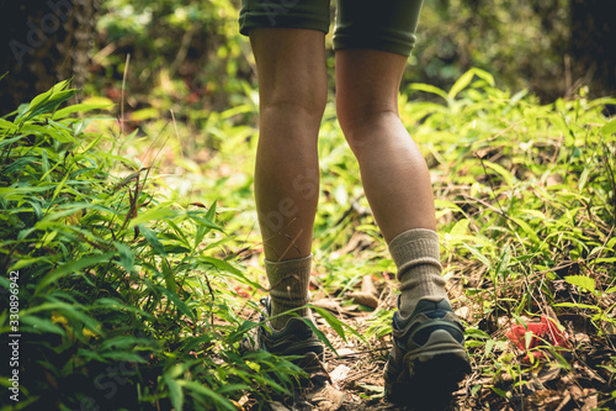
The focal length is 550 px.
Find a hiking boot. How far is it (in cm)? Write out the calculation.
Pixel: (426, 356)
Endpoints: (413, 402), (442, 299)
Apparent size = √((442 − 413)² + (402 − 299)²) = 107 px
Physical size ≈ 13.6 cm
Distance from the camera = focal length × physical size ÷ apparent size = 550 × 13.6 ÷ 107 = 69.9 cm
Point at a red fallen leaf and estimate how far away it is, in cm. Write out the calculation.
Pixel: (539, 335)
Endpoints: (505, 335), (568, 336)
Apparent size = √((568 − 505)² + (336 − 335)²) = 63 px
Physical size ≈ 9.1 cm
Distance from the camera = focal length × physical size ÷ apparent size = 550 × 9.1 ÷ 63 = 79.4 cm
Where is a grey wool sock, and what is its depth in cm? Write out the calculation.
Pixel: (418, 268)
Endpoints: (412, 312), (415, 228)
Apparent size = √((415 − 412)² + (312 − 228)²) = 84 px
Physical size ≈ 11.3 cm
Distance from the camera = focal length × physical size ÷ apparent size = 550 × 11.3 ÷ 84 = 74.0 cm
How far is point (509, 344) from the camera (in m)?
0.807
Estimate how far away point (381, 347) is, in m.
0.896
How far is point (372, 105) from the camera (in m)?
0.793
